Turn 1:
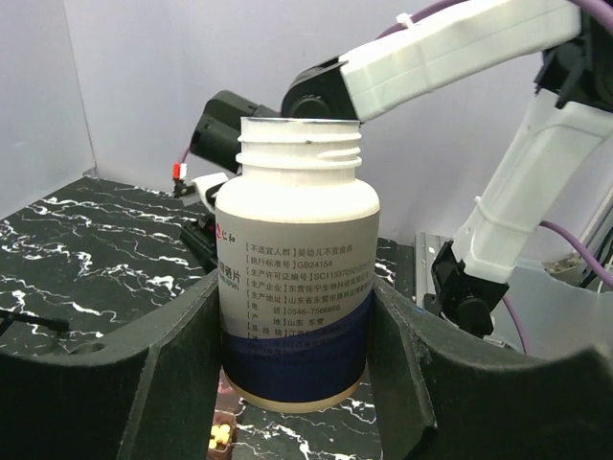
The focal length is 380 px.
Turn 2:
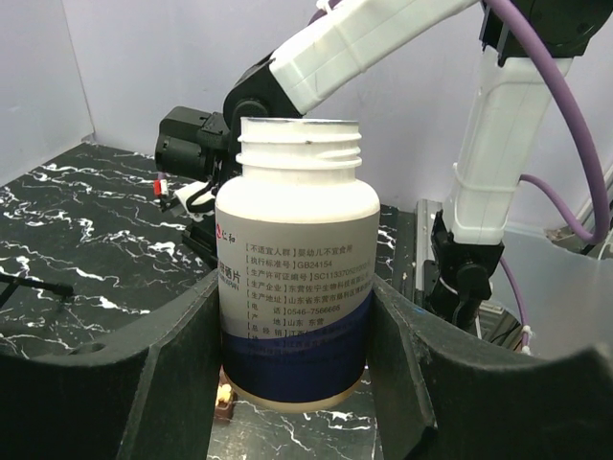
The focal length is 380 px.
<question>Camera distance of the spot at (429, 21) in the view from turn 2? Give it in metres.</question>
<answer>0.296 m</answer>
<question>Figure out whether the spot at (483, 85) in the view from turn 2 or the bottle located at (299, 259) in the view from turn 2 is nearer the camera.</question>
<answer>the bottle located at (299, 259) in the view from turn 2</answer>
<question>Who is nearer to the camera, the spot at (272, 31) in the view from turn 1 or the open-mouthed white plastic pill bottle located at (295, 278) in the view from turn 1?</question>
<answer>the open-mouthed white plastic pill bottle located at (295, 278) in the view from turn 1</answer>
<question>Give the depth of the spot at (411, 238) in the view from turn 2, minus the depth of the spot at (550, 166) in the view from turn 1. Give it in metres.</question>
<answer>0.320 m</answer>
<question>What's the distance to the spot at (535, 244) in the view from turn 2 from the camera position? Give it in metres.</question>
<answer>0.676 m</answer>
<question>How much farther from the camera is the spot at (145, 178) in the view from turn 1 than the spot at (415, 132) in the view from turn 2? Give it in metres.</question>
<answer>0.186 m</answer>
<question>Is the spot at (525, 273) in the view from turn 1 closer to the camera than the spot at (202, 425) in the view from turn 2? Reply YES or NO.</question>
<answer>NO</answer>
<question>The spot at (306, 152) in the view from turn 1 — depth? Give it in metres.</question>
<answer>0.096 m</answer>
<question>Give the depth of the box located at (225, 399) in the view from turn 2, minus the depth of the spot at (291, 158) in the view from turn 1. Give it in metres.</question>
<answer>0.289 m</answer>
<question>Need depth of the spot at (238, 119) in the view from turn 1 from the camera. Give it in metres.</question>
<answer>0.359 m</answer>
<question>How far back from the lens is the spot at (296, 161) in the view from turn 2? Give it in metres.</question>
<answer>0.096 m</answer>
